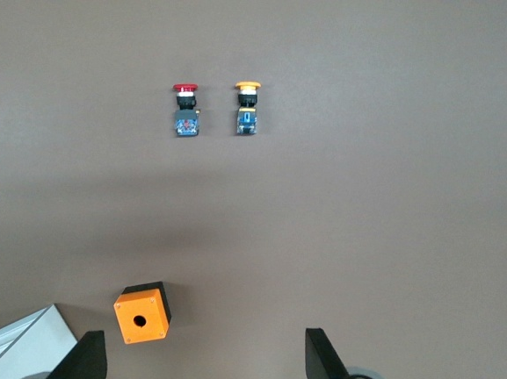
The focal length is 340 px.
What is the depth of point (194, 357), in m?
0.653
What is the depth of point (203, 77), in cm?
53.6
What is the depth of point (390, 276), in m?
0.606
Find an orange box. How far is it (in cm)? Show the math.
Location: (142, 311)
Endpoints: (137, 286), (147, 340)
Size in the image = sqrt((147 - 137)^2 + (340 - 286)^2) = 55 px
Physical size: about 9.5 cm
Depth = focal length * physical size / size in the image = 340 * 9.5 / 55 = 58.7 cm
